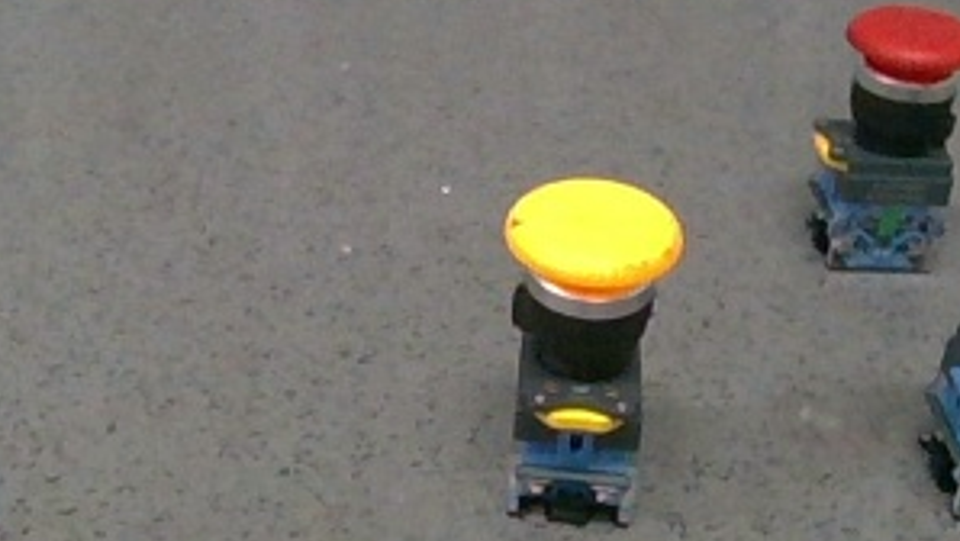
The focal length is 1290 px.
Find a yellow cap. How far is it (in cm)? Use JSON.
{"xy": [587, 236], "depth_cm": 28.1}
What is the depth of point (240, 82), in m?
0.52
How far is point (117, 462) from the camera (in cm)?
32.3
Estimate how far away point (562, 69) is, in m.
0.53
